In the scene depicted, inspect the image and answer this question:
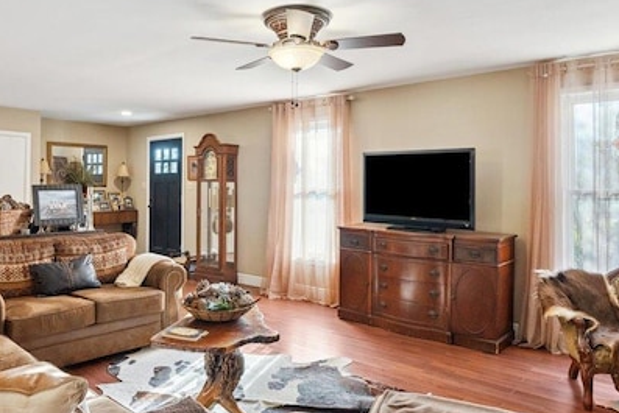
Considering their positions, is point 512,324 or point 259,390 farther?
point 512,324

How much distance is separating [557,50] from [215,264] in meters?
4.59

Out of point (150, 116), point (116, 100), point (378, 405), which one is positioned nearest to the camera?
point (378, 405)

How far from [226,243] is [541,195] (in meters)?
3.89

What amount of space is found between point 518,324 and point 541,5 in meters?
2.65

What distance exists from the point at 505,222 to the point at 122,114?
5259 mm

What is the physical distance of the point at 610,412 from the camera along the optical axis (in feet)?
9.94

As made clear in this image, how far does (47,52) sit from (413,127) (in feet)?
11.2

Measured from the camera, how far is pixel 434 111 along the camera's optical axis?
489 cm

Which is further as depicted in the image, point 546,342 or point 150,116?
point 150,116

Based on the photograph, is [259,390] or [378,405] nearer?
[378,405]

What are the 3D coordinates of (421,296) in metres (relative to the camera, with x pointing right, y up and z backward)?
(0.98, -0.81, -4.39)

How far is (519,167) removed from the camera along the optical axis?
14.6 ft

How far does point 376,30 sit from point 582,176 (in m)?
2.12

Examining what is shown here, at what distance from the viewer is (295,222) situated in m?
5.85

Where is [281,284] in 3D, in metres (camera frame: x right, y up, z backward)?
(-0.36, -0.95, -5.87)

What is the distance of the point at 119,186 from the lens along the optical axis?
7960 millimetres

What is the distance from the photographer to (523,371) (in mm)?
3658

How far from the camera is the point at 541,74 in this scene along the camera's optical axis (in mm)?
4201

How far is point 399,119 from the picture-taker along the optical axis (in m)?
5.11

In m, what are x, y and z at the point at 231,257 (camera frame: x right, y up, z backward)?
(-1.08, -0.71, -6.55)

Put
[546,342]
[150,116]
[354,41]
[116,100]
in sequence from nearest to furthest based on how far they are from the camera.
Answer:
[354,41]
[546,342]
[116,100]
[150,116]

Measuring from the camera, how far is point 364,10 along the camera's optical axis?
2986mm
